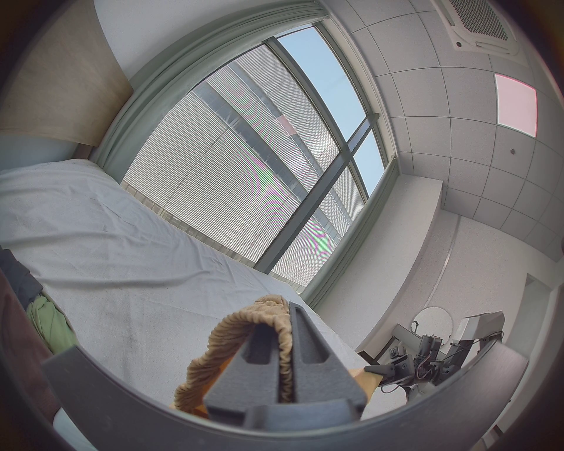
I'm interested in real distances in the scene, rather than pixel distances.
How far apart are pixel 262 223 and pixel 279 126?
34.85 inches

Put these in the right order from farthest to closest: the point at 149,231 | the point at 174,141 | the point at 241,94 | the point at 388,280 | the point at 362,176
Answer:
the point at 362,176, the point at 388,280, the point at 241,94, the point at 174,141, the point at 149,231

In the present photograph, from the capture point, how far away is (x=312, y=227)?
1.64 meters

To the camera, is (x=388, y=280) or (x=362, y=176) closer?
(x=388, y=280)

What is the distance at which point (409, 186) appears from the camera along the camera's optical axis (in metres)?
2.01

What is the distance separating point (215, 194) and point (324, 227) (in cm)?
123.8

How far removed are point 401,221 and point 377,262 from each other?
2.400 feet

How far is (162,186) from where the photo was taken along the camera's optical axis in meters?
0.85

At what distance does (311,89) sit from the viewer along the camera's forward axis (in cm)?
112.7

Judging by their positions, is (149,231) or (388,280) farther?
(388,280)

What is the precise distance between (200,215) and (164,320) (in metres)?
0.91

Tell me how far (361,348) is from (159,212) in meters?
2.70

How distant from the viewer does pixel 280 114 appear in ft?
3.76

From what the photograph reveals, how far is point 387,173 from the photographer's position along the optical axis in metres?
2.01

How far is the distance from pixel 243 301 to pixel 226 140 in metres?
1.07

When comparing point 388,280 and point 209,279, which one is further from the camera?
point 388,280

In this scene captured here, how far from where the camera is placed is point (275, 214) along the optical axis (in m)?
1.44

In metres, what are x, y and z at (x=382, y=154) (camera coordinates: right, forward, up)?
(1.677, 2.093, 1.184)

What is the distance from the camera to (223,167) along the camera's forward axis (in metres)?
1.05

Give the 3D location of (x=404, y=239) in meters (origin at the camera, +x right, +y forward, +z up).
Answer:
(1.672, 1.710, -0.179)

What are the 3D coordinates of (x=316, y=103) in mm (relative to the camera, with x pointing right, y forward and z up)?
(353, 1239, 1224)

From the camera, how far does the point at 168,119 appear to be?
730mm

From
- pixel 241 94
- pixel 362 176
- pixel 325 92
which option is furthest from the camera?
pixel 362 176
